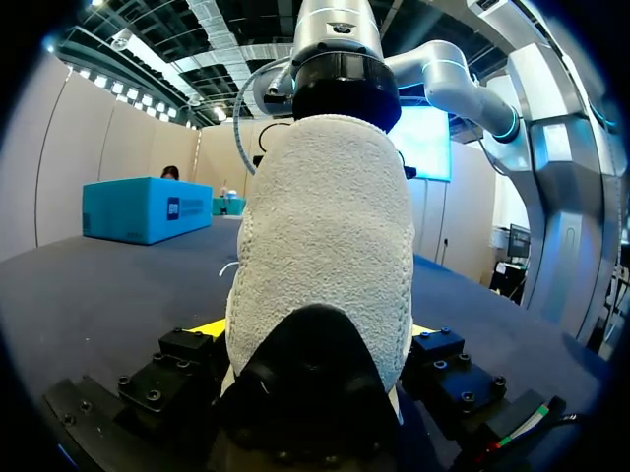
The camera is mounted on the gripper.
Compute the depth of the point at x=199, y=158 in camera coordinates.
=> 2.34 m
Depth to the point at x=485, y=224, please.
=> 2.04 m
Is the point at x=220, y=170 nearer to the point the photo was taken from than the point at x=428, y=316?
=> No
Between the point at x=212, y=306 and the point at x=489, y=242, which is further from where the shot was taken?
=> The point at x=489, y=242
